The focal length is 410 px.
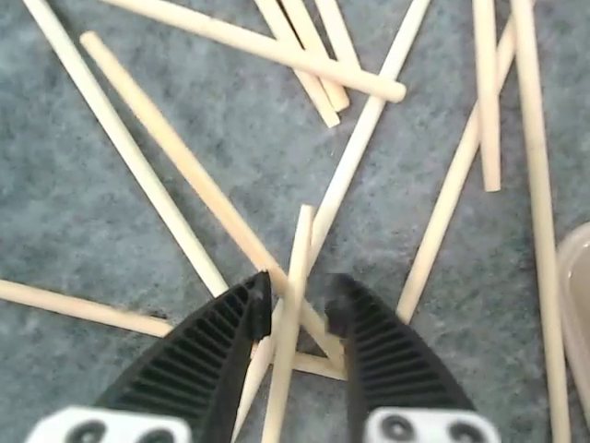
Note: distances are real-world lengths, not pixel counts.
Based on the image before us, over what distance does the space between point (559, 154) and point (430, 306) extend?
67 mm

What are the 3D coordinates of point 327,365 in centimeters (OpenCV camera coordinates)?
(0.8, 4.7, 13.7)

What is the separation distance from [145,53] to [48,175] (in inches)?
1.95

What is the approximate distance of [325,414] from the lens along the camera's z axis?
14.1 centimetres

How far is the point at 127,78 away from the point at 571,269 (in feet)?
0.508

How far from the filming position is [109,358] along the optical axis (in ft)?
0.447

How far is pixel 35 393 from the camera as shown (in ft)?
0.445

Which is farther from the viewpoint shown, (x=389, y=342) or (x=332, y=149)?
(x=332, y=149)

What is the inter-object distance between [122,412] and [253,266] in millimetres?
65

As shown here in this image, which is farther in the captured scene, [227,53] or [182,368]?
[227,53]

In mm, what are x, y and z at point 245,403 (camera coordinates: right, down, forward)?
(-19, 58, 133)

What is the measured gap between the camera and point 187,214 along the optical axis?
5.35 inches

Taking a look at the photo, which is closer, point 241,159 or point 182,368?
point 182,368

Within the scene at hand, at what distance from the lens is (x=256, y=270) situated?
0.138m

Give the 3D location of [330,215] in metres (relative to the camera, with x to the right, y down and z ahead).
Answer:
(0.008, -0.002, 0.135)

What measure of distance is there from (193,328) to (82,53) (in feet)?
0.311

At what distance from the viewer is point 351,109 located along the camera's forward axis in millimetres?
136

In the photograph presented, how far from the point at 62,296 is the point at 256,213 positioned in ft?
0.219

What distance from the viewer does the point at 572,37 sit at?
0.456 ft

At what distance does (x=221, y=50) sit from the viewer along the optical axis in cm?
13.4

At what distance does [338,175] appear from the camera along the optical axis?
0.442 feet
